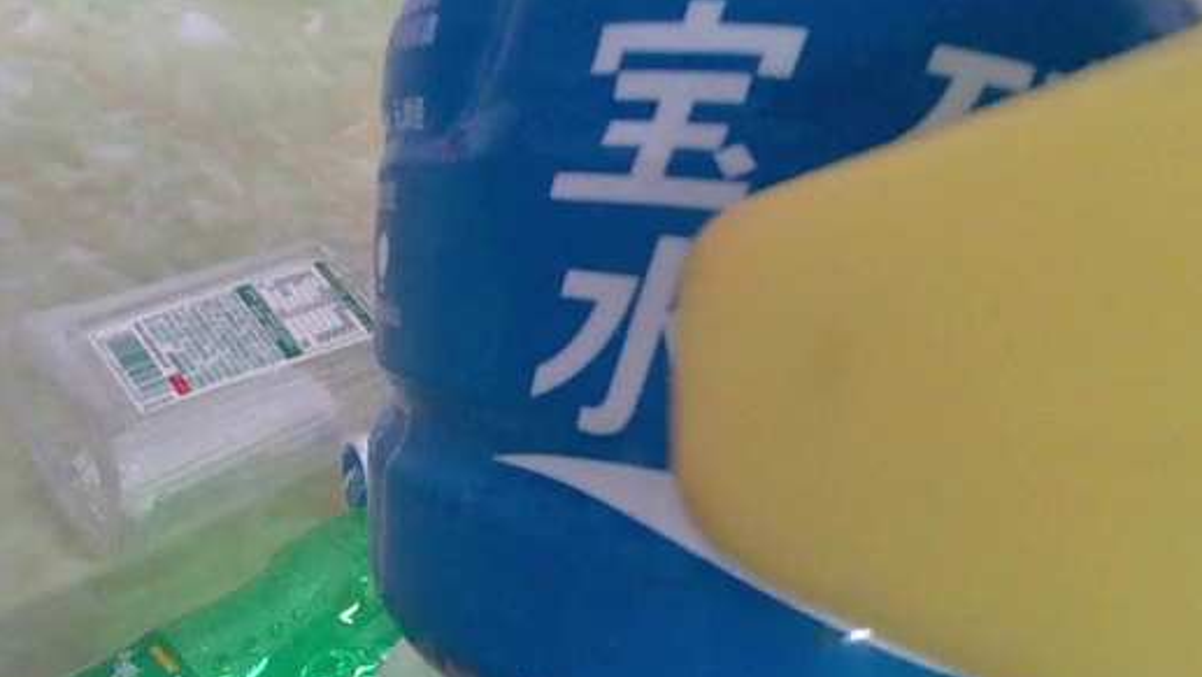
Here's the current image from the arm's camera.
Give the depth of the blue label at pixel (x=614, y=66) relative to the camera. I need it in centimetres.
5.7 centimetres.
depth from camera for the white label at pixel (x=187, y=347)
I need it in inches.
9.2 inches.
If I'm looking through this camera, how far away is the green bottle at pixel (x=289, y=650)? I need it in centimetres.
21.0 centimetres.
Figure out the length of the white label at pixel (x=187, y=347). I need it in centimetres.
6.9 centimetres.
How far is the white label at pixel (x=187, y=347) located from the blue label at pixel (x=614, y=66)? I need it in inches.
8.4 inches.
